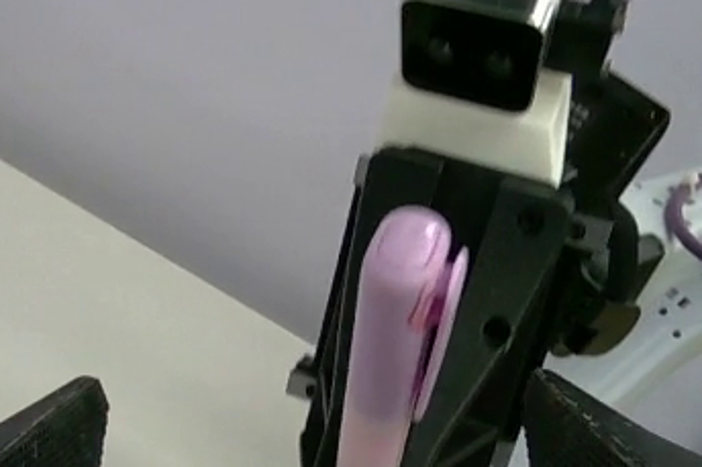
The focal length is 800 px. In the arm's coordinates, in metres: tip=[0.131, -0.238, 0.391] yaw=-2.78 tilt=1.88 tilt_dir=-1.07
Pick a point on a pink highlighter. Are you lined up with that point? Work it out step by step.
Pink highlighter: at (409, 296)
Going straight down, the gripper lands: below the picture
Offset right in the picture ≈ 0.015 m
Offset up in the picture ≈ 0.017 m
Picture right, in the arm's axes = (cos(yaw), sin(yaw)) = (cos(-2.78), sin(-2.78)) = (-0.935, -0.354)
Picture up, in the arm's axes = (-sin(yaw), cos(yaw)) = (0.354, -0.935)
Move = offset right × picture right + offset up × picture up = 0.015 × (-0.935, -0.354) + 0.017 × (0.354, -0.935) = (-0.008, -0.021) m
New position = tip + move = (0.131, -0.238) + (-0.008, -0.021) = (0.123, -0.259) m
Length of the move = √((-0.008)² + (-0.021)²) = 0.022 m
Lined up (within 0.02 m)? 0.022 ≥ 0.02, so no
